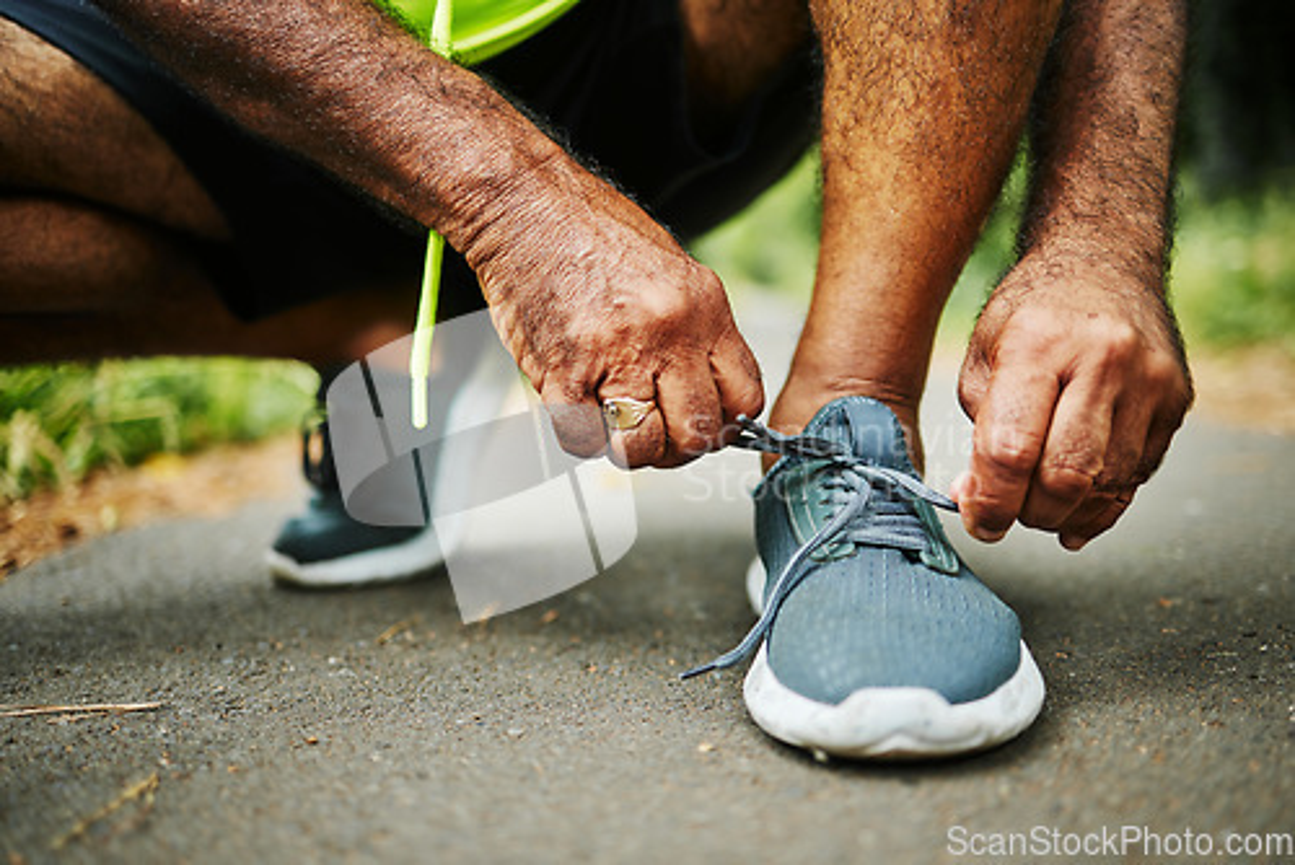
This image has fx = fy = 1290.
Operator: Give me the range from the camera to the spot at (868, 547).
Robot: 535 mm.
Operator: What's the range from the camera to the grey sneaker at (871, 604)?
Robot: 498 mm.
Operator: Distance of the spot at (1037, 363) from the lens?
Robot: 481 mm.
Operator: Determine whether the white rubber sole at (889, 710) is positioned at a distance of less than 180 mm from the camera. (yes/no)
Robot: No.
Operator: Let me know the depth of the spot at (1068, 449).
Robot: 475 mm.
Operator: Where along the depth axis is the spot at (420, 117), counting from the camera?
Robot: 530 mm.
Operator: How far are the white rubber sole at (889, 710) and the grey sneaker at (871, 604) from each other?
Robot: 55 mm.
